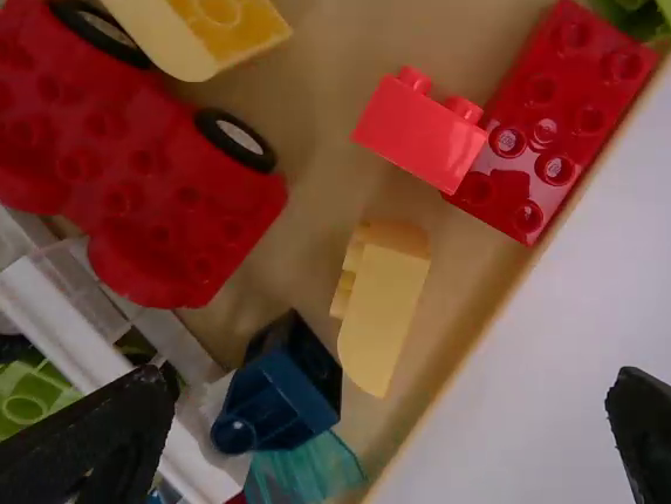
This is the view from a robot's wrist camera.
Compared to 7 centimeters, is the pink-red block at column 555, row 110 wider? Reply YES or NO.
NO

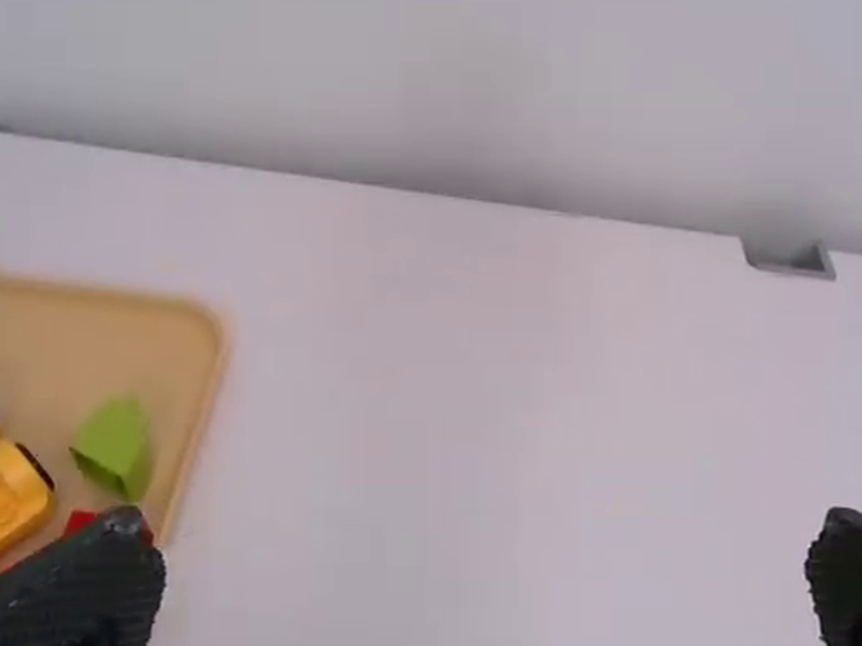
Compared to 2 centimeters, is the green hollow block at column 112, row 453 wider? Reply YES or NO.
YES

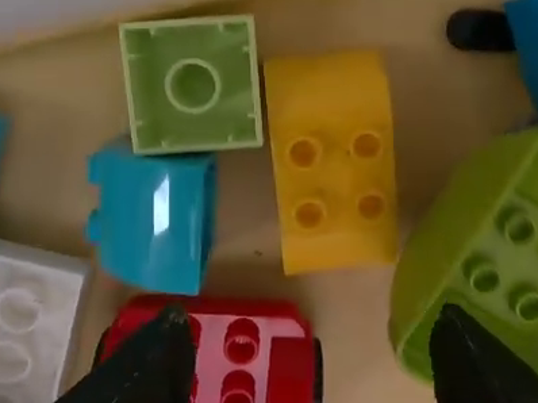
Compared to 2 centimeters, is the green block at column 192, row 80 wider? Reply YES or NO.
YES

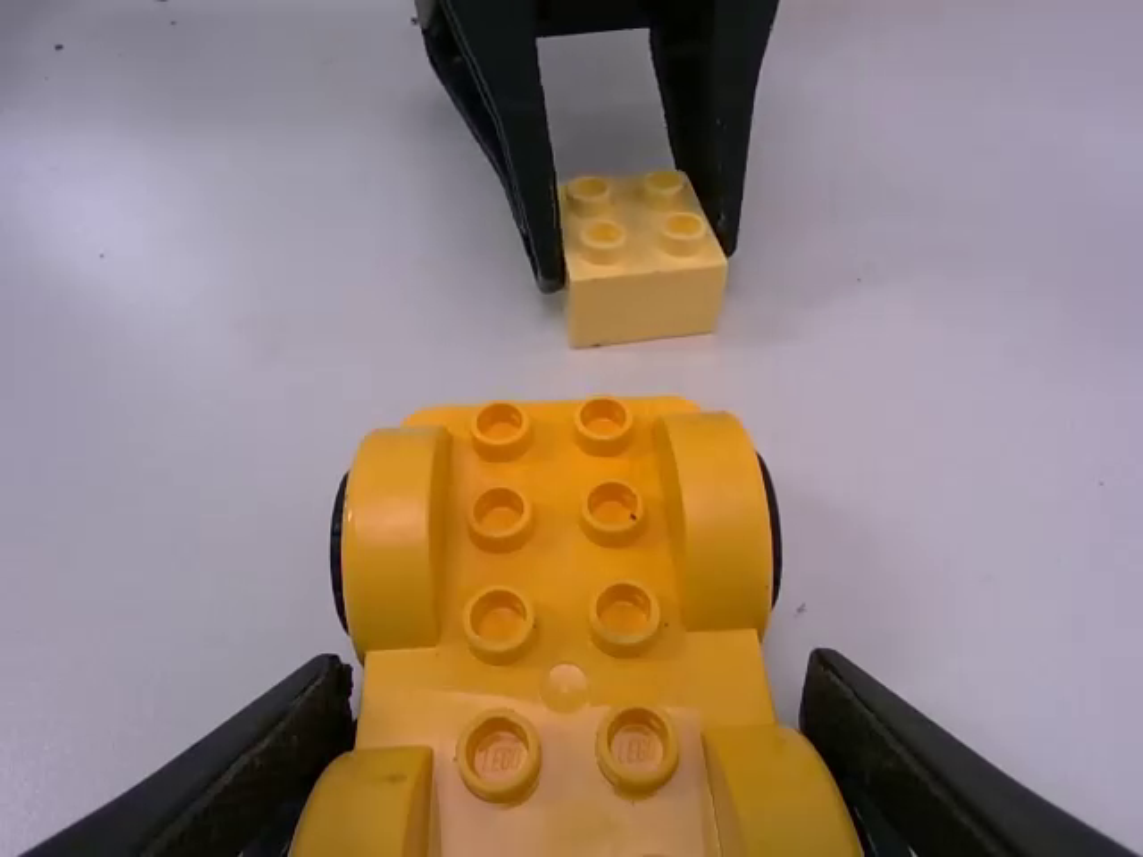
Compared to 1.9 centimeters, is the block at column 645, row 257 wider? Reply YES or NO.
YES

